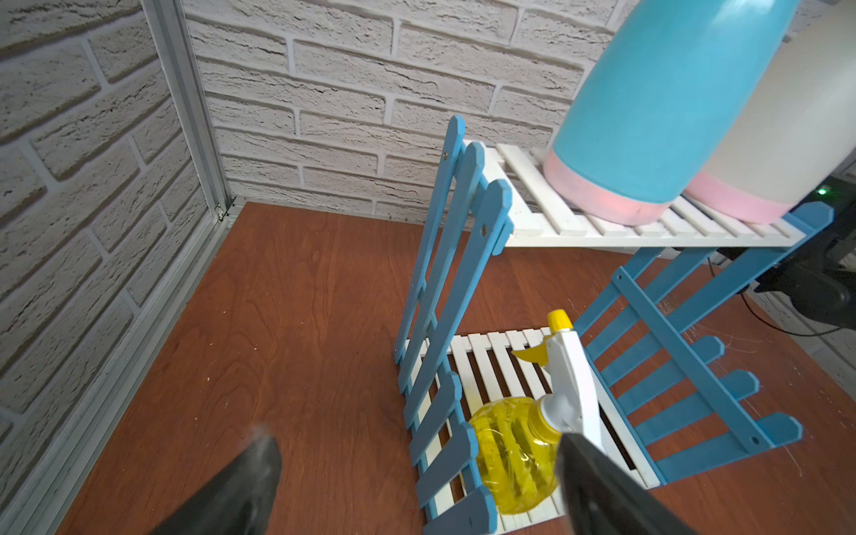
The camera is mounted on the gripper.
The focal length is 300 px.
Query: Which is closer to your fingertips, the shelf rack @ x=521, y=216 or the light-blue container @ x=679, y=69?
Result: the shelf rack
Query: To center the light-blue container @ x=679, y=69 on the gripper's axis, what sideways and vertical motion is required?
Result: right by 11.9 centimeters and up by 10.5 centimeters
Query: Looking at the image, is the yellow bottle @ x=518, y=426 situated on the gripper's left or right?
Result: right
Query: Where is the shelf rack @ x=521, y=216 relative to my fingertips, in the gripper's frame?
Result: right by 5.7 centimeters, up by 4.0 centimeters and forward by 10.3 centimeters
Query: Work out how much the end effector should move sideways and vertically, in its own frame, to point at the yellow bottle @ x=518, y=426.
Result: right by 8.2 centimeters and down by 13.0 centimeters
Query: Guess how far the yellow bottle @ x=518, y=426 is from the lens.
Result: 25.1 centimeters
